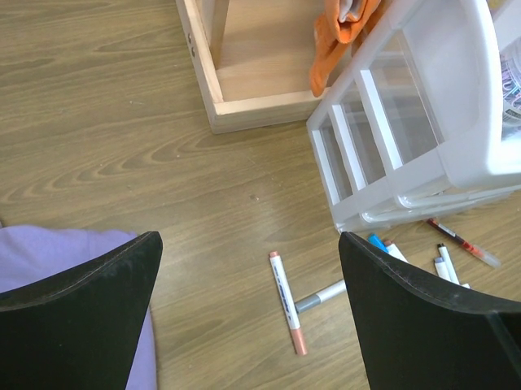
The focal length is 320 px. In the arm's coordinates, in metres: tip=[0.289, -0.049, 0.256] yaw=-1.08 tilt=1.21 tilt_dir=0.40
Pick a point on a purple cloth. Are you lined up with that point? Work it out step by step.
Purple cloth: pixel (35, 253)
Where the gripper would land if it went straight down: (212, 279)
Offset right in the image ≈ -0.169 m
Offset up in the image ≈ 0.017 m
Image right, in the arm's axes = (cos(yaw), sin(yaw)) = (cos(-1.08), sin(-1.08)) = (0.471, -0.882)
Image up, in the arm's axes = (-sin(yaw), cos(yaw)) = (0.882, 0.471)
Move = offset right × image right + offset up × image up = -0.169 × (0.471, -0.882) + 0.017 × (0.882, 0.471) = (-0.065, 0.157) m
New position = tip + move = (0.289, -0.049) + (-0.065, 0.157) = (0.224, 0.108) m
Distance to move = √((-0.065)² + 0.157²) = 0.170 m
Lined up (within 0.02 m)? 0.170 ≥ 0.02, so no
